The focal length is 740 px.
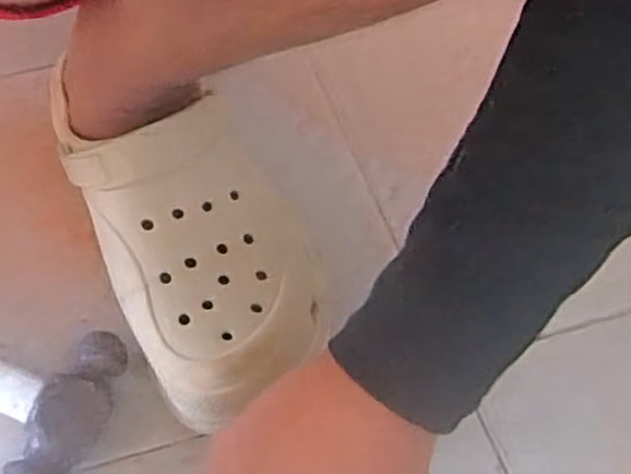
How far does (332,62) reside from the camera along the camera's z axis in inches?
20.80

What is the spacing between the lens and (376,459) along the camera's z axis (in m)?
0.272

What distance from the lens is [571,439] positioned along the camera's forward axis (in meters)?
0.408

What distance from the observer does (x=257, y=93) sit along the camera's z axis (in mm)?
522

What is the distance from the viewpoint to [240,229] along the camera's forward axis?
405 millimetres

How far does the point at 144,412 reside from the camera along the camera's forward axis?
384 millimetres

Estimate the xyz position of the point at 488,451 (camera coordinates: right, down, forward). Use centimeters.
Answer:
(9.0, 11.5, 40.4)

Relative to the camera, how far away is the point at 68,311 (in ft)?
1.363

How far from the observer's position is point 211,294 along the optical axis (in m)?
0.381

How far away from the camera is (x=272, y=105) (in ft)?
1.711

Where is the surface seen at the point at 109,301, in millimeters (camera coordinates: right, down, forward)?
(-120, 38, 415)
